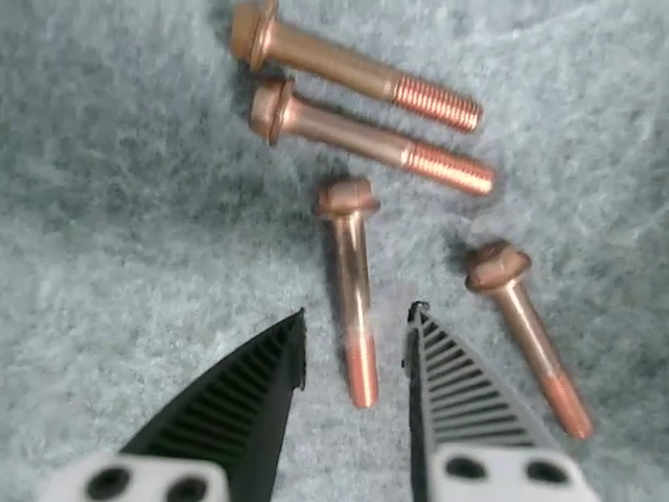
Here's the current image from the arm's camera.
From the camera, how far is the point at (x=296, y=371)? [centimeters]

about 12.2 cm

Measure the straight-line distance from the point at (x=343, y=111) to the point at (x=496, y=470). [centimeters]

about 10.7 cm

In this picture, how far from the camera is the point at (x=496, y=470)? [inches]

about 2.8 in

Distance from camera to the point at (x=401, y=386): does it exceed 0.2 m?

no

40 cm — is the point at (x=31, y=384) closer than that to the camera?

yes

